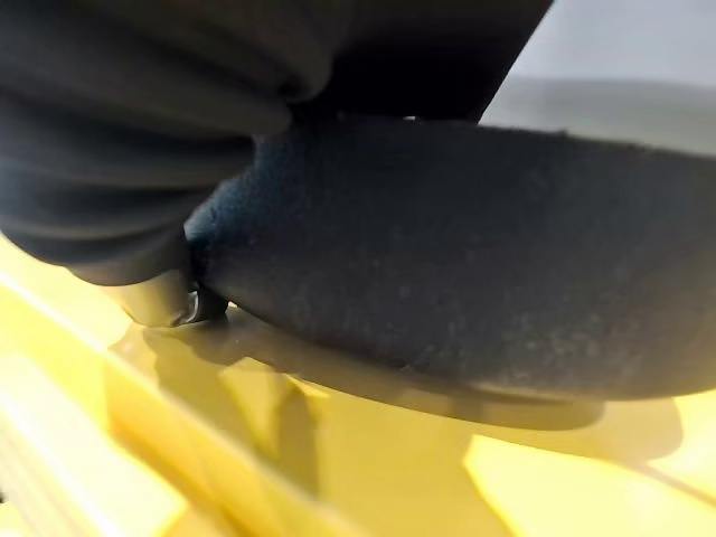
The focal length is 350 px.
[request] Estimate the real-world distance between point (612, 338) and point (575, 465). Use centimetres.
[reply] Looks like 4.0 cm.
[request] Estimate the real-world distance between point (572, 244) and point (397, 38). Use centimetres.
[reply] Looks like 5.3 cm.
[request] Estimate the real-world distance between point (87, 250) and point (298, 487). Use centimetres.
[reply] Looks like 7.2 cm.
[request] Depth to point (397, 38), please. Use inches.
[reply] About 2.7 in from the camera.
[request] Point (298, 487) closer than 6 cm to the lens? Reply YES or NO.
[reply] NO
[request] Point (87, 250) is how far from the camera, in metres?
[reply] It's roughly 0.071 m from the lens.
